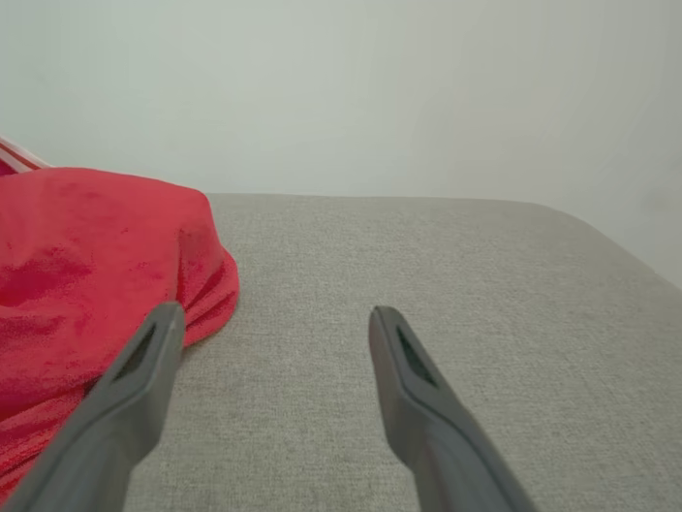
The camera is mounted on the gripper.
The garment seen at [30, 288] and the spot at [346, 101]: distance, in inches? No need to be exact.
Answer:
21 in
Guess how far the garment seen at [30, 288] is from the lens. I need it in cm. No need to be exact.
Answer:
18 cm
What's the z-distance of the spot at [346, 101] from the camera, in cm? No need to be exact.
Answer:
64 cm
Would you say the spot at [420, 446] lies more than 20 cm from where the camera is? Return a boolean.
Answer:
false
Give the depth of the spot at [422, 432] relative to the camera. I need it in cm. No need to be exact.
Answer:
8 cm
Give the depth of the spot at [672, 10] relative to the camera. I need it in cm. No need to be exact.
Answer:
66 cm
